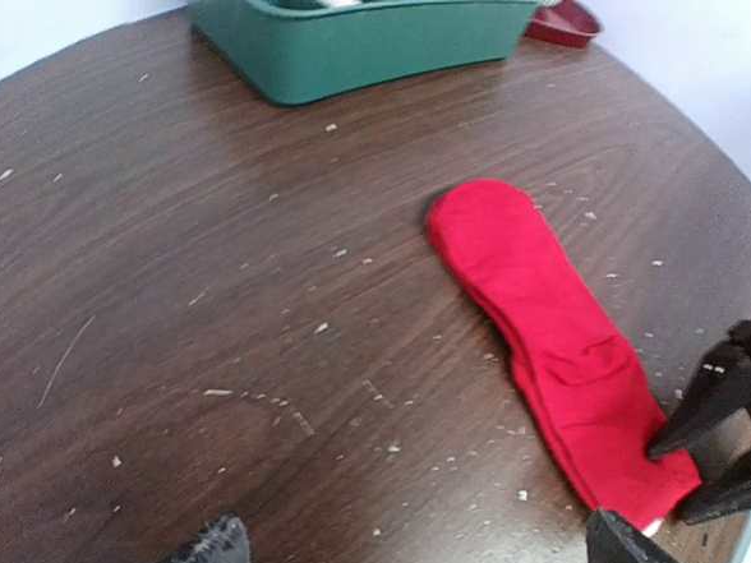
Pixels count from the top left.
Would a leftward sideways sweep of the gripper, in the camera's view, be the direction that could clip the red sock near [579, 375]?
(A) no
(B) yes
A
If the red sock near [579, 375] were pushed to the left in the image, would it end up nearer the photo's centre?
(A) yes
(B) no
A
